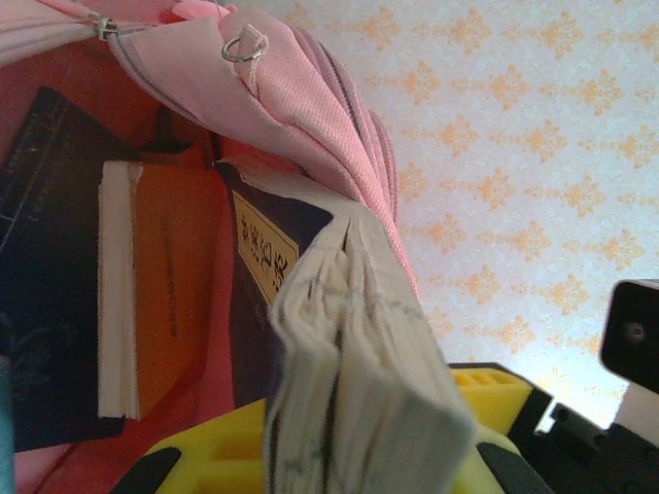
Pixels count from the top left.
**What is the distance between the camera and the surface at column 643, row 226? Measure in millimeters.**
558 millimeters

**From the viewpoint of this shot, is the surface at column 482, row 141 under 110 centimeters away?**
yes

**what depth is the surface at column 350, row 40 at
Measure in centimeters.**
57.6 centimeters

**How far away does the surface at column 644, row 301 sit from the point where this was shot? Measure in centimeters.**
16.6 centimeters

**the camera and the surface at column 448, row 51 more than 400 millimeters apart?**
yes

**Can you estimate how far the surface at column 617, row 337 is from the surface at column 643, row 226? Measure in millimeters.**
500 millimeters

